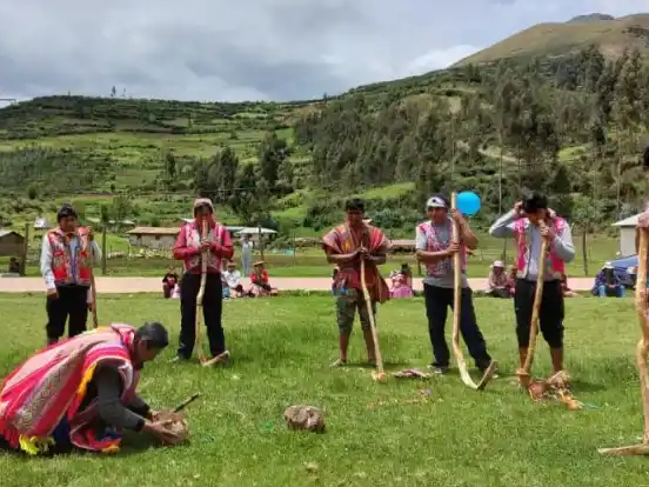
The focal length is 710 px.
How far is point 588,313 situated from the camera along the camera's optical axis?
17.4 m

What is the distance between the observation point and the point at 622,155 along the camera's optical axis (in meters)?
76.9

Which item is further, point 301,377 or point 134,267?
point 134,267

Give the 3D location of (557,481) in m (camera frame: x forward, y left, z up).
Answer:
(5.32, -1.68, -1.72)

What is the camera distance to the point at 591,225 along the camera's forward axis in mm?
67532

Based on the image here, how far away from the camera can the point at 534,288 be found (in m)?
8.52

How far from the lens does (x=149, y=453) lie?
5.89m

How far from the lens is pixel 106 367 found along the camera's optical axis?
581 cm

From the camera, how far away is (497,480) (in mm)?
5331

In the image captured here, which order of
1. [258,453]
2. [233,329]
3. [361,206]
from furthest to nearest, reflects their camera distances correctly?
[233,329] > [361,206] > [258,453]

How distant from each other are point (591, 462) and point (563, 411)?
170 cm

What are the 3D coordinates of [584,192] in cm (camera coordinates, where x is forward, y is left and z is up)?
(8113, -2884, 574)

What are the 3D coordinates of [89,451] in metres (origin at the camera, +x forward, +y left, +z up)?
(5.89, 1.99, -1.76)

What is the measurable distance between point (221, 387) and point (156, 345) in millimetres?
2668

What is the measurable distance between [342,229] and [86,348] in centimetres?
479

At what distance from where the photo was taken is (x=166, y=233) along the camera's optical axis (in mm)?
70096

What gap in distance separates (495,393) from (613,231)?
59.8 m

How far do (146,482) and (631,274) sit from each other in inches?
878

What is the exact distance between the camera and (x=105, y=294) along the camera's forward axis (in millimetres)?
23489

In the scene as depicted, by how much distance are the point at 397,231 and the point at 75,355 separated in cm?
6791

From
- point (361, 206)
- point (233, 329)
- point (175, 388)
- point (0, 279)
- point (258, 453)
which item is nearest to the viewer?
point (258, 453)

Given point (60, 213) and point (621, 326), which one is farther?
point (621, 326)

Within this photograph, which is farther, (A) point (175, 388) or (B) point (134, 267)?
(B) point (134, 267)
